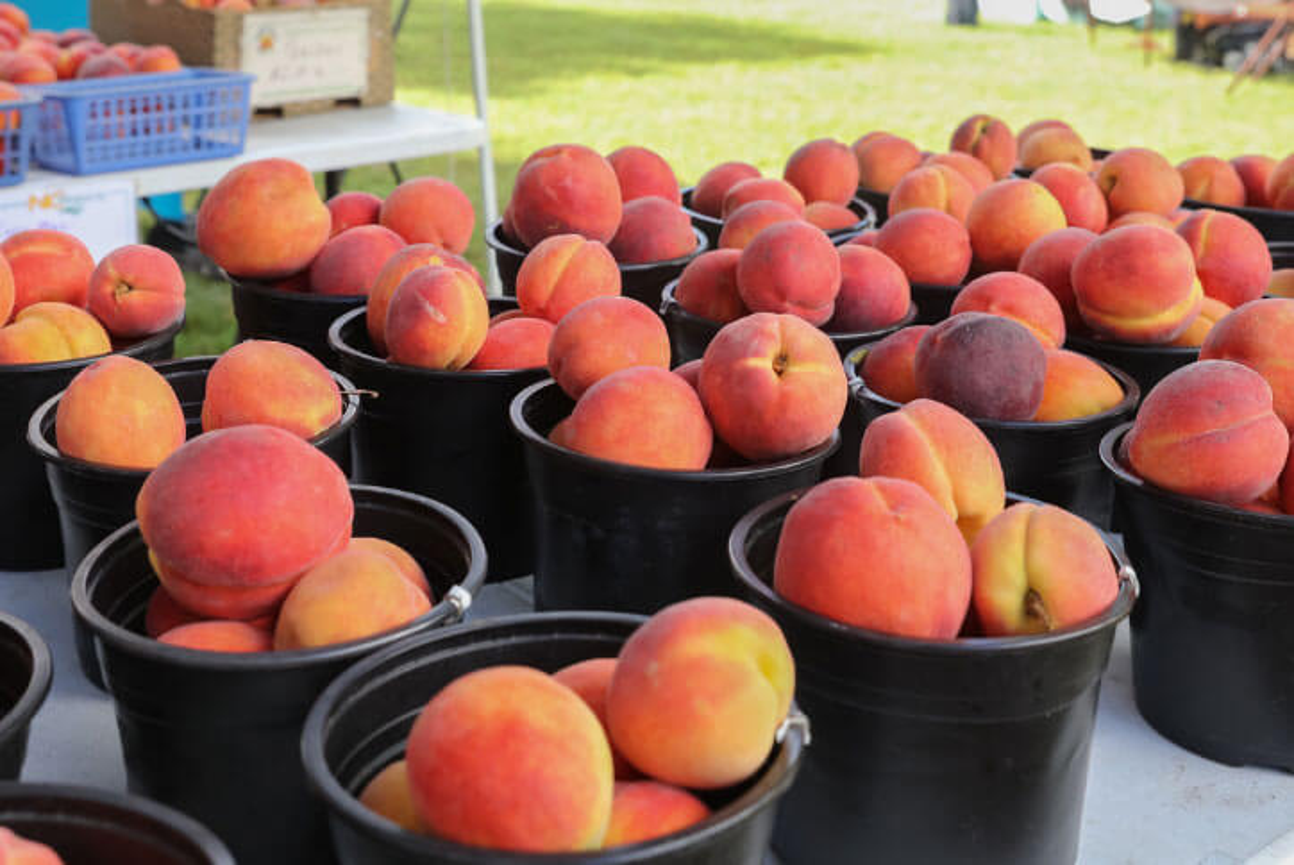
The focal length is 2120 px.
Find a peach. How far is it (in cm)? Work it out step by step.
Position in the image: (242, 519)
Edge pixels: (151, 556), (344, 476)
Apparent size = sqrt((344 - 151)^2 + (556 - 476)^2) = 209 px
Physical size ≈ 9.2 cm
Depth = focal length * physical size / apparent size = 2120 * 9.2 / 209 = 93.3 cm
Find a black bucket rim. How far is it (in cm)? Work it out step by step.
Position in the image: (283, 658)
Edge pixels: (90, 629), (483, 583)
Apparent size = sqrt((483 - 90)^2 + (629 - 583)^2) = 396 px
Physical size ≈ 16.7 cm
Depth = focal length * physical size / apparent size = 2120 * 16.7 / 396 = 89.4 cm
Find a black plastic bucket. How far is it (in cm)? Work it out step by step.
Position in the image: (635, 519)
Edge pixels: (535, 512), (810, 483)
Apparent size = sqrt((810 - 535)^2 + (512 - 483)^2) = 277 px
Physical size ≈ 13.9 cm
Depth = focal length * physical size / apparent size = 2120 * 13.9 / 277 = 106.4 cm
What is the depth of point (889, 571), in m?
0.899
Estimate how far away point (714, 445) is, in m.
1.110
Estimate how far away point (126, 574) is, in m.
0.969
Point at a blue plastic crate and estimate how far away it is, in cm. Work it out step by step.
Position in the image: (142, 120)
Edge pixels: (36, 133), (249, 108)
Apparent size = sqrt((249 - 36)^2 + (133 - 108)^2) = 214 px
Physical size ≈ 22.0 cm
Depth = focal length * physical size / apparent size = 2120 * 22.0 / 214 = 217.9 cm
